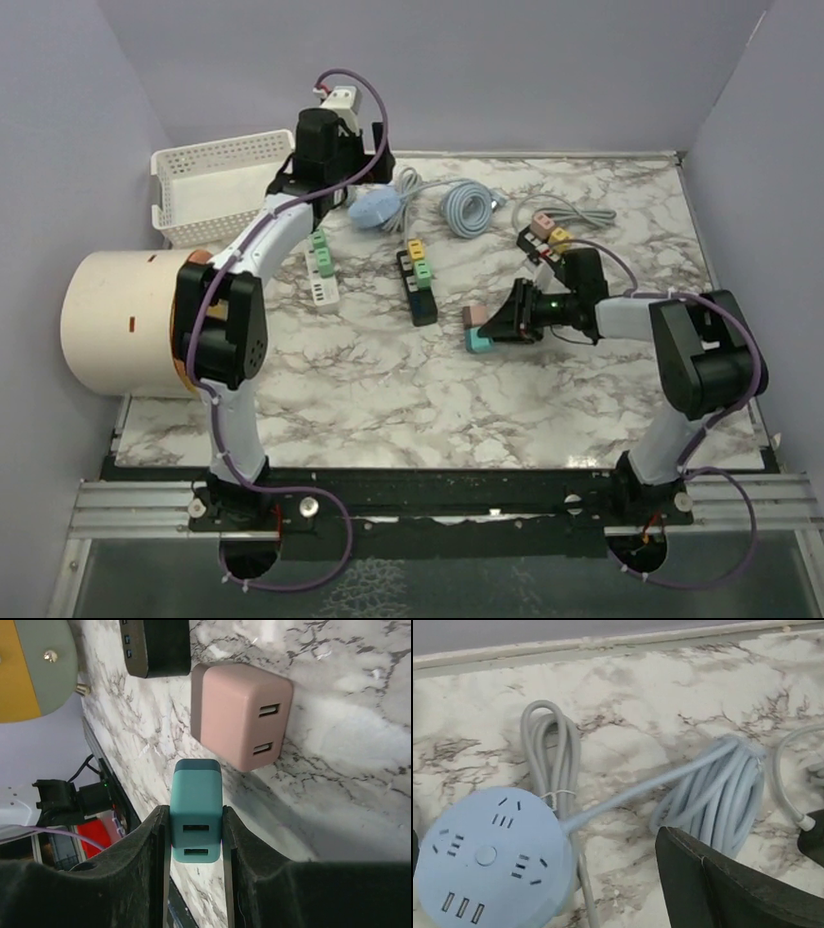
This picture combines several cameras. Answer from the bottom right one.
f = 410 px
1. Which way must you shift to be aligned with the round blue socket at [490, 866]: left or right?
Left
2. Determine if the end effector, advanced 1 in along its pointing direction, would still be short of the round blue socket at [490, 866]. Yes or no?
Yes
